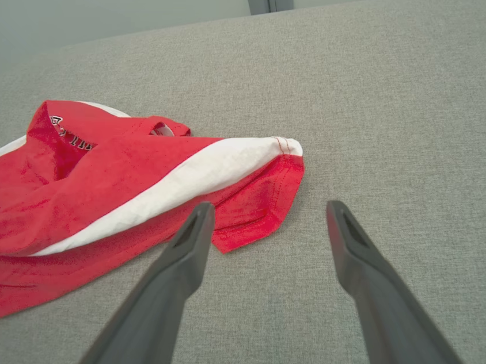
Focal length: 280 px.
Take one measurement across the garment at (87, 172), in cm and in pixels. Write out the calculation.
Actual span ≈ 15.1 cm
Opposite edges: (67, 101), (115, 267)
Span in pixels = √((115 − 67)² + (267 − 101)²) = 173 px
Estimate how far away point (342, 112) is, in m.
0.265
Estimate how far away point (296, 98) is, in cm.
28.2
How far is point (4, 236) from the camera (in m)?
0.191
